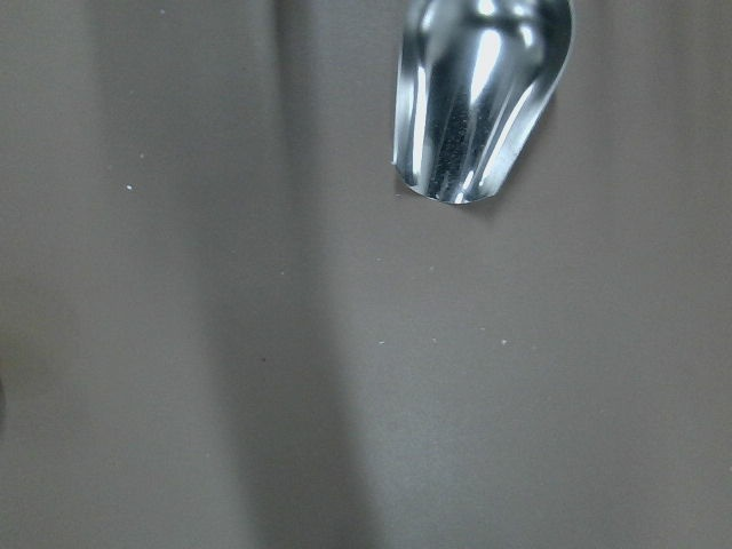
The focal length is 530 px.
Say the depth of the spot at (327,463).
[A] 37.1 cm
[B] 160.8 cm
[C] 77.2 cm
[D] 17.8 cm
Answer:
A
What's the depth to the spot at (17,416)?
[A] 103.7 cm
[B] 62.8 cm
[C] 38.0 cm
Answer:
C
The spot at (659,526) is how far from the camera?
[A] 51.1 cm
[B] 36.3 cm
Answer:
B
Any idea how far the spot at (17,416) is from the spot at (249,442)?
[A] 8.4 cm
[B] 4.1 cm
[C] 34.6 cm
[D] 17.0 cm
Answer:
D
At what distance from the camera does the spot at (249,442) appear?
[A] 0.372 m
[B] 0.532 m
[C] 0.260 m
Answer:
A
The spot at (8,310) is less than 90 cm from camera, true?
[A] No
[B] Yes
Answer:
B
